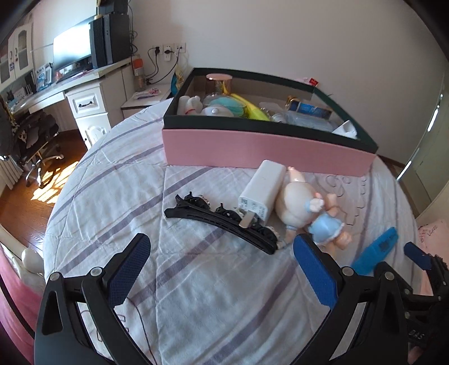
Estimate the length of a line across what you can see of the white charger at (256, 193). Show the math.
True span ≈ 2.5 cm
Edges: (244, 189), (274, 200)
Span in the image = √((274 - 244)² + (200 - 189)²) = 32 px
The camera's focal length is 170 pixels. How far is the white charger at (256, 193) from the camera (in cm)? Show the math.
Distance = focal length × true span / span in the image = 170 × 2.5 / 32 = 13.3 cm
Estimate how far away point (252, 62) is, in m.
1.056
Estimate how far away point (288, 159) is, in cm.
18.5
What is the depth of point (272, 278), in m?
0.115
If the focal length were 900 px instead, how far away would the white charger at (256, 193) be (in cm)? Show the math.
Distance = focal length × true span / span in the image = 900 × 2.5 / 32 = 70.3 cm
